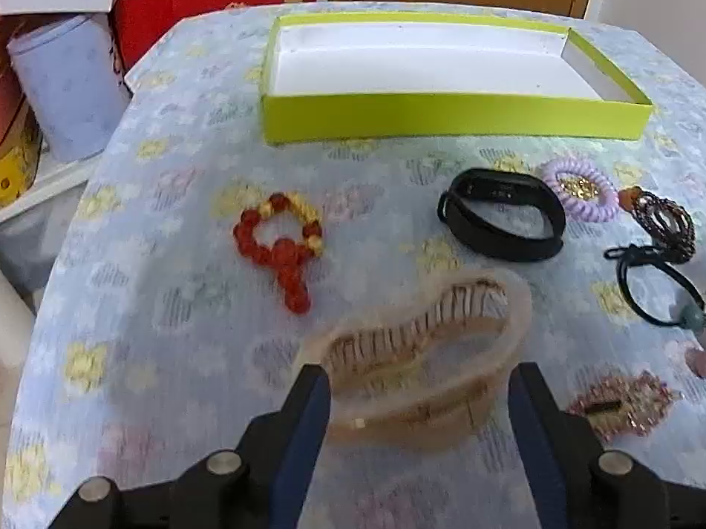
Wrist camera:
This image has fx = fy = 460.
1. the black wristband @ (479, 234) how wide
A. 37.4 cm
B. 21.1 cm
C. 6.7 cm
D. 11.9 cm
C. 6.7 cm
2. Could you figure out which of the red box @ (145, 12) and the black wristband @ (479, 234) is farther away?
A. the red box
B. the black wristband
A. the red box
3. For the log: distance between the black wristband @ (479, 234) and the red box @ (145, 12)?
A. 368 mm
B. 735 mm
B. 735 mm
